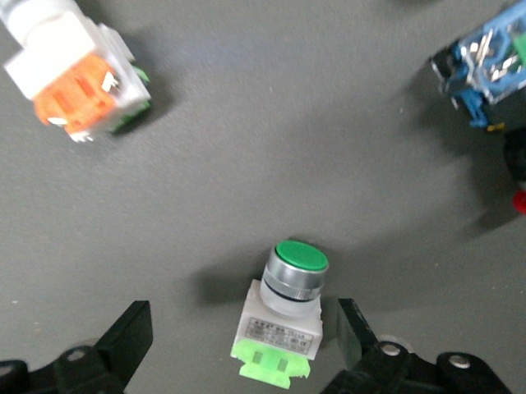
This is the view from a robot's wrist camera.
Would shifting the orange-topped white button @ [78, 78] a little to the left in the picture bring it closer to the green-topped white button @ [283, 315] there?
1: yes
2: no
2
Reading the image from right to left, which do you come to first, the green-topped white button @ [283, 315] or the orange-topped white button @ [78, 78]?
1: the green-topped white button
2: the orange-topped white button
1
